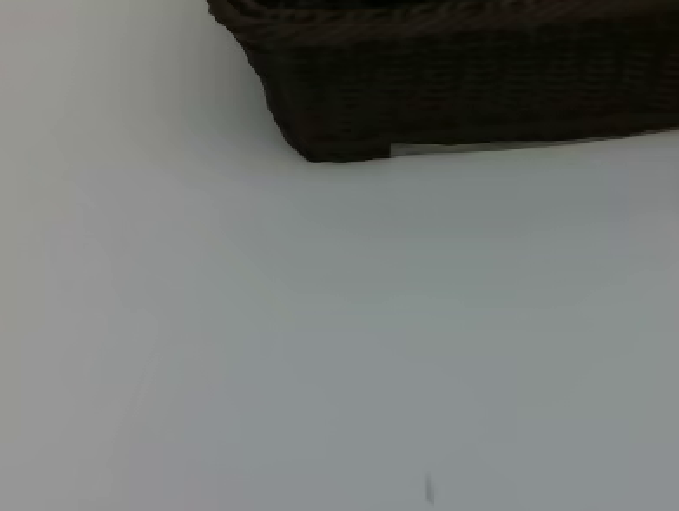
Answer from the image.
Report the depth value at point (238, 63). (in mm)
607 mm
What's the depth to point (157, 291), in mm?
495 mm
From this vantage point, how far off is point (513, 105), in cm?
52.9 cm
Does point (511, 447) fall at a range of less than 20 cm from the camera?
no
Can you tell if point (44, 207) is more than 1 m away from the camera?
no
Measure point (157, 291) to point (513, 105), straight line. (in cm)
19.7 cm
